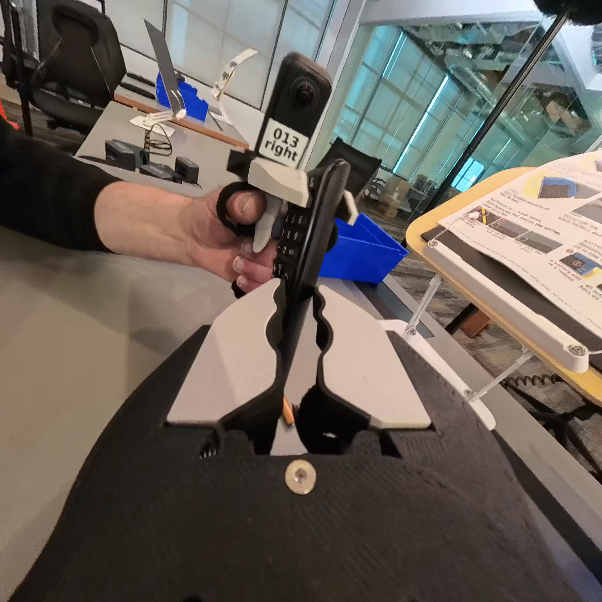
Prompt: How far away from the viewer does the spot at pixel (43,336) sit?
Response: 231 millimeters.

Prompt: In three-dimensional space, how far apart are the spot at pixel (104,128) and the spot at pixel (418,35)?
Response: 5259 millimeters.

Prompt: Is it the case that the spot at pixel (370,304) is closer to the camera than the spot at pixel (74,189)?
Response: No.

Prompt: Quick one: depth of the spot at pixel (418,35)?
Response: 3947 millimeters.

